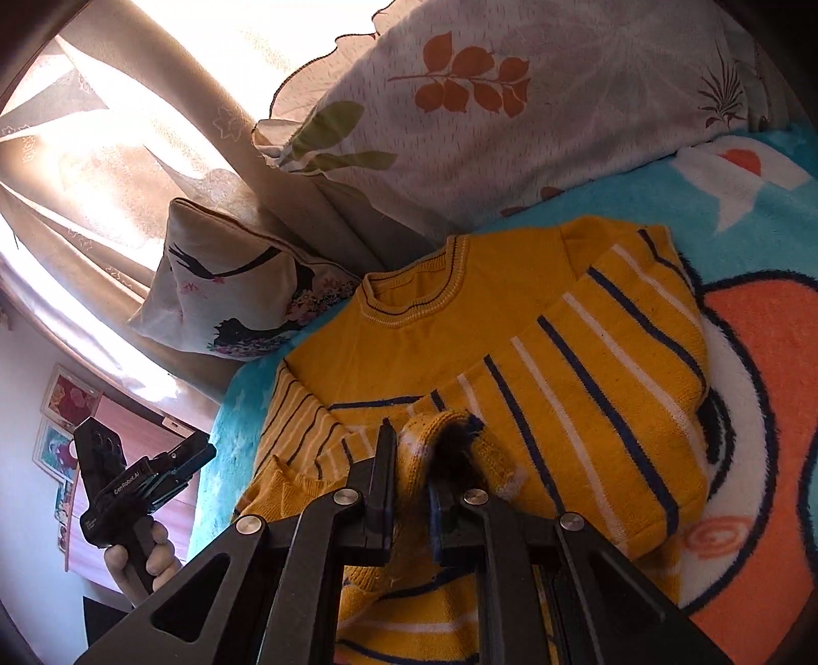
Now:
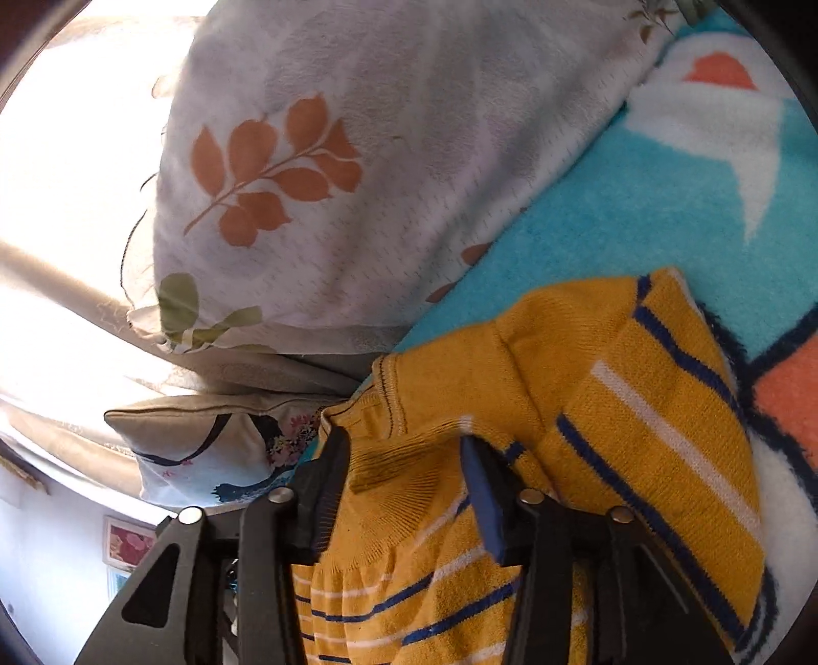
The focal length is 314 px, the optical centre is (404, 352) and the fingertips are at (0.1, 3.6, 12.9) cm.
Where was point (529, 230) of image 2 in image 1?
[591, 191]
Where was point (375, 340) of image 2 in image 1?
[439, 229]
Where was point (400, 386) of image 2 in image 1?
[469, 253]
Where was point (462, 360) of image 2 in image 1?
[529, 243]
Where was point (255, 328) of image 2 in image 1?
[366, 176]
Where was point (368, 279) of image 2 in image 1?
[478, 173]
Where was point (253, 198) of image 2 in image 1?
[454, 86]
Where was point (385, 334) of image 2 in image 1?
[447, 229]
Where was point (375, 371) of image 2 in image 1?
[448, 244]
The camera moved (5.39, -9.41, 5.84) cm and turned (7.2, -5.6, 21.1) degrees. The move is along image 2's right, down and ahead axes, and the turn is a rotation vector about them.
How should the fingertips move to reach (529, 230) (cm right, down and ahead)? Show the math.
Same point in image 1: (591, 191)
Lens distortion: too large to triangulate
Estimated depth ≈ 14.7 cm
Right of the camera ≈ 6.6 cm
Down from the camera ≈ -6.4 cm
Offset = (right, down, depth) - fingertips = (6.6, -6.4, 14.7) - (0.1, 3.6, 12.9) = (6.5, -10.0, 1.8) cm
Would closing now pinch that exact spot? no
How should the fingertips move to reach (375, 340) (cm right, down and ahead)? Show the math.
Same point in image 1: (439, 229)
Lens distortion: too large to triangulate
Estimated depth ≈ 26.8 cm
Right of the camera = (x - centre x) · depth / focal length = (375 - 404) · 26.8 / 314 = -2.5 cm
Down from the camera = (y - centre y) · depth / focal length = (340 - 352) · 26.8 / 314 = -1.0 cm
Offset = (right, down, depth) - fingertips = (-2.5, -1.0, 26.8) - (0.1, 3.6, 12.9) = (-2.6, -4.6, 13.9) cm
Would closing now pinch that exact spot? no
